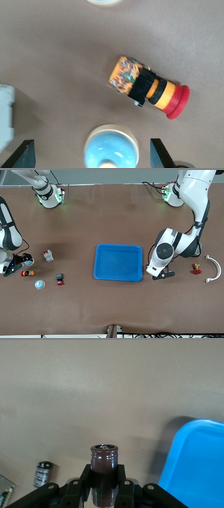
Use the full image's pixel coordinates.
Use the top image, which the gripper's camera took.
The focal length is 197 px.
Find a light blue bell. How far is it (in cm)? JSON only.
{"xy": [110, 152], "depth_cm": 20.3}
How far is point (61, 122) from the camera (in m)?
0.243
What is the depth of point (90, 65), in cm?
22.5
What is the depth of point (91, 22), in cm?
21.6
